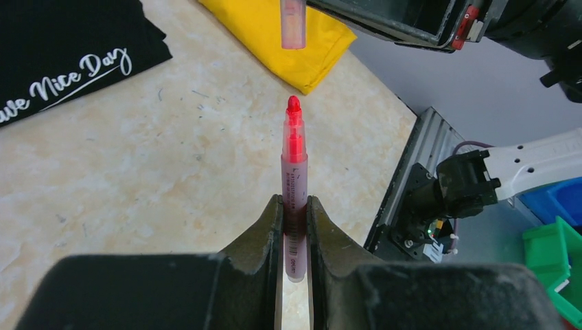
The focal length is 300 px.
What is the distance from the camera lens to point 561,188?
0.769m

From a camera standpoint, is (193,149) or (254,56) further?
(254,56)

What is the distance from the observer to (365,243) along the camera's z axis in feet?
1.534

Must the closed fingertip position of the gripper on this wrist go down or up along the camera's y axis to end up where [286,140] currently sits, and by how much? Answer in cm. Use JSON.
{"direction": "up", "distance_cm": 2.9}

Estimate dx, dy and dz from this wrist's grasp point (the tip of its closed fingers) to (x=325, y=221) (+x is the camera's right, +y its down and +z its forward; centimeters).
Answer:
(1.1, 0.1, -4.1)

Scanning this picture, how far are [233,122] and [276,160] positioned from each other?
3.33 inches

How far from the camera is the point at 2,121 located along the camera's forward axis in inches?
11.12

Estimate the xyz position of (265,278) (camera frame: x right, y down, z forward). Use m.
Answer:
(-0.007, 0.025, 0.066)

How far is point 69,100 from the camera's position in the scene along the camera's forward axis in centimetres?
33.4

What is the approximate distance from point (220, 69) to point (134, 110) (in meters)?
0.151

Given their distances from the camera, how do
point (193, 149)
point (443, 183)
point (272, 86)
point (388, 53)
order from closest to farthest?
point (193, 149) < point (443, 183) < point (272, 86) < point (388, 53)

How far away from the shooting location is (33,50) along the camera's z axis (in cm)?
31.2

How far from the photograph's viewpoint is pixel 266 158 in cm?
43.5

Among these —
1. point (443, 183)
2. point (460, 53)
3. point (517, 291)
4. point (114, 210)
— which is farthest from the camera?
point (460, 53)

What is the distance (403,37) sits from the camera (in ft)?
0.503

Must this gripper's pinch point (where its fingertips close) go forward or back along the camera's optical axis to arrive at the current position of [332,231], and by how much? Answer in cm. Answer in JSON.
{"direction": "back", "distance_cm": 5.0}

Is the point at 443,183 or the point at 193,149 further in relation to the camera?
the point at 443,183

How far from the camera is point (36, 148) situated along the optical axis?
0.300m

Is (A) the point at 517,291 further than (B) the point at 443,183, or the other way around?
(B) the point at 443,183

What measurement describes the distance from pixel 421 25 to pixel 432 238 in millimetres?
458

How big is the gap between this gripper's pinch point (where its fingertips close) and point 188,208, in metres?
0.240

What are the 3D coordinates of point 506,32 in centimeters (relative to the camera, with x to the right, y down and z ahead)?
(13.2, -8.3, 18.4)

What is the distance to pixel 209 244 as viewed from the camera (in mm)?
345

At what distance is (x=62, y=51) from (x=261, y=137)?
0.835 feet

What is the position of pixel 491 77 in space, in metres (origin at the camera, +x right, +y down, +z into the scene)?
(0.418, -0.187, 0.627)

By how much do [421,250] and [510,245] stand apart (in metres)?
0.304
